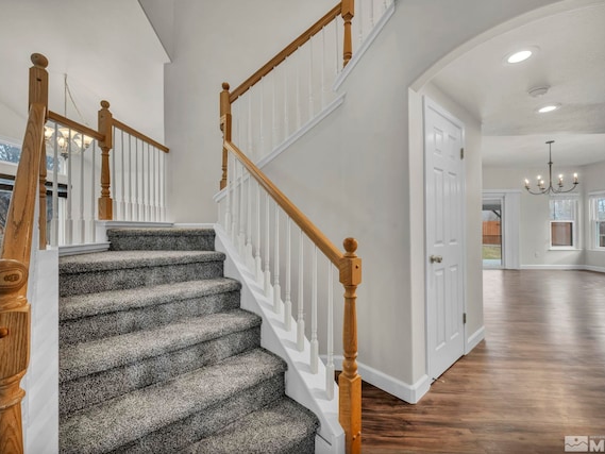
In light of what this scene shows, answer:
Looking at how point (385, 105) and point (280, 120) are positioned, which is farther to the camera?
point (280, 120)

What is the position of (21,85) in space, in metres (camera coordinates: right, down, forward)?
(-4.43, -2.23, 4.41)

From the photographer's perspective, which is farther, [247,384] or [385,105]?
[385,105]

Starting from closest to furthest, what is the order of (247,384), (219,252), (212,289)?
(247,384), (212,289), (219,252)

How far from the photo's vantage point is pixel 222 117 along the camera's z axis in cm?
270

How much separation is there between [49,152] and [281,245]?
5.17 meters

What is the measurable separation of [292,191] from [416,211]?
3.54ft

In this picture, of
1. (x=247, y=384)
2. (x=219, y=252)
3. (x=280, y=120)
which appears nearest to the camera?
(x=247, y=384)

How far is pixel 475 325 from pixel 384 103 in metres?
2.35

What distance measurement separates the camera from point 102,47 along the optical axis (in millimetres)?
3643

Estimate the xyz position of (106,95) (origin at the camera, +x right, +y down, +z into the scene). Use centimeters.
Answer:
(-334, -225, 484)

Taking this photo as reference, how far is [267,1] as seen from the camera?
3.65m

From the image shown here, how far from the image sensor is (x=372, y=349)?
2.23 m

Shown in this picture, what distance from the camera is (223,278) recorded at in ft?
7.19

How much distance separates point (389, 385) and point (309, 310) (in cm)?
81

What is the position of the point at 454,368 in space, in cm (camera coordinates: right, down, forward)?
(125, 117, 250)

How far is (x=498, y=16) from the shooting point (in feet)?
5.02

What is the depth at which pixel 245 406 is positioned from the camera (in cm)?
146

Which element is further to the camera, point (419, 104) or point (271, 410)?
point (419, 104)

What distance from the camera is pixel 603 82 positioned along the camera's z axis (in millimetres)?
2521

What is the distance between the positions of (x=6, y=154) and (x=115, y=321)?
553cm

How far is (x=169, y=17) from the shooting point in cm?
402

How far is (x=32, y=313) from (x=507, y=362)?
3.28 m
